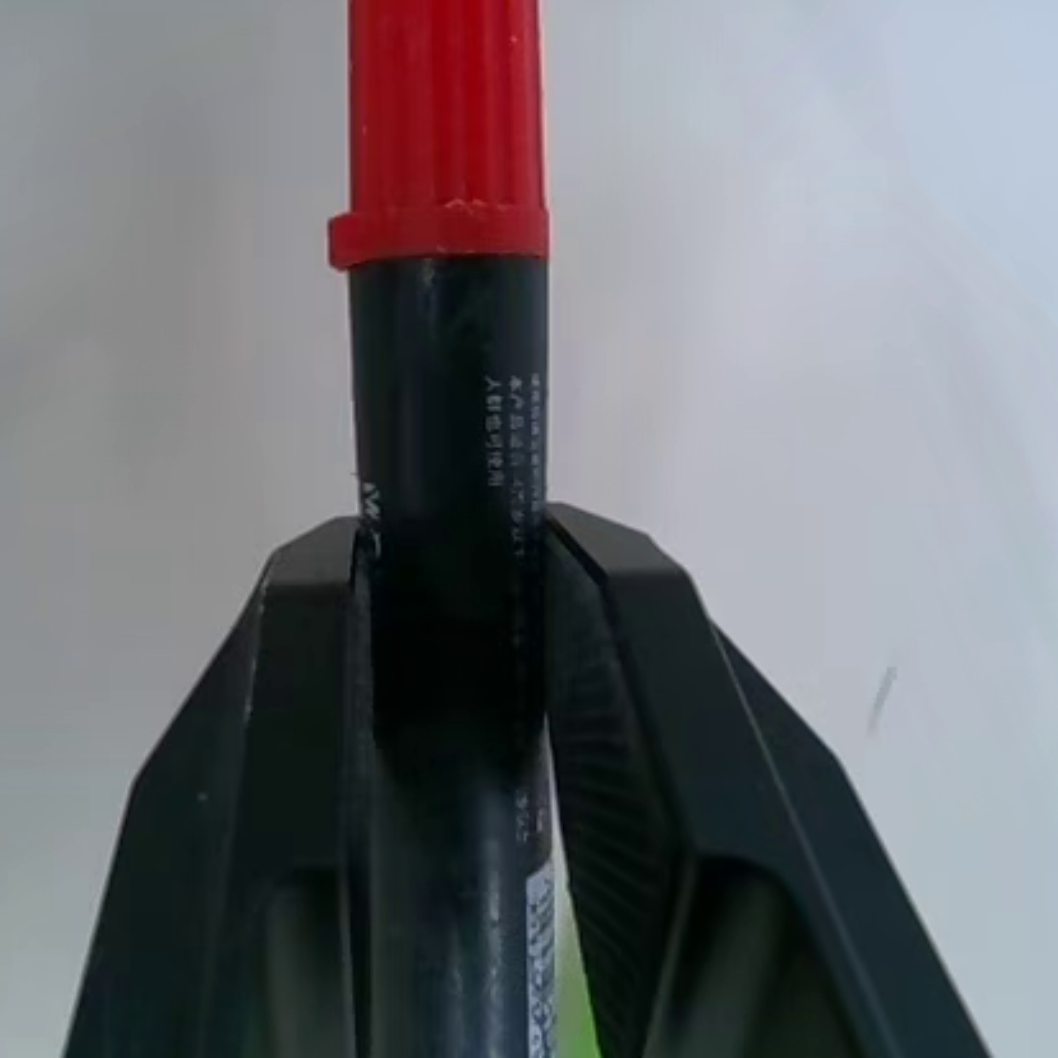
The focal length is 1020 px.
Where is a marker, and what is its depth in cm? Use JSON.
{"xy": [443, 233], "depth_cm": 8.3}
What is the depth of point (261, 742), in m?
0.065
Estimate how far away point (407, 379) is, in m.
0.085
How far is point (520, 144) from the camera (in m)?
0.086
